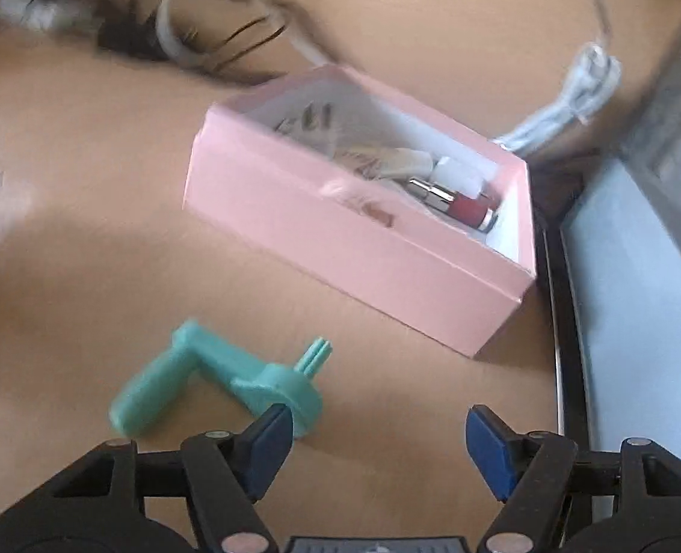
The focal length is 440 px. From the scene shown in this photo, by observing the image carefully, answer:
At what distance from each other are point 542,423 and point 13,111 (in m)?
0.45

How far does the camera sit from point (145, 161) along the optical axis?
0.941 ft

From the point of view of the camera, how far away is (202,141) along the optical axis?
0.23 m

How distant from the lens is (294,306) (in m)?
0.24

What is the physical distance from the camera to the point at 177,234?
24.6cm

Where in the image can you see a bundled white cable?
(570, 101)

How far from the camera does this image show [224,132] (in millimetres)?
228

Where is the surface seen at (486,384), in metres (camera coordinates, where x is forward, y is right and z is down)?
(0.245, 0.084, 0.062)

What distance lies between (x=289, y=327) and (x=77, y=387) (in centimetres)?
10.9

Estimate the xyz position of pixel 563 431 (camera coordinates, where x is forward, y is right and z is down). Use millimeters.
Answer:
(204, 116, 80)

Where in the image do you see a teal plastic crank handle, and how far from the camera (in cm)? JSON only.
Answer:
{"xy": [232, 362], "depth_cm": 17.8}

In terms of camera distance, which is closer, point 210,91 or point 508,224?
point 508,224

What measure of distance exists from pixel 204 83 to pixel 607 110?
39.8 cm

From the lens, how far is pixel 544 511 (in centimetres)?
5.9

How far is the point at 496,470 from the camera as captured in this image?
0.09m

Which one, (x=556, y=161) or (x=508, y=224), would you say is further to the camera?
(x=556, y=161)

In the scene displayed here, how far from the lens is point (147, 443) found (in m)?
0.16

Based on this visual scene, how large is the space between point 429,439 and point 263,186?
0.512 ft

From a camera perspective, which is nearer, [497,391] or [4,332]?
[4,332]
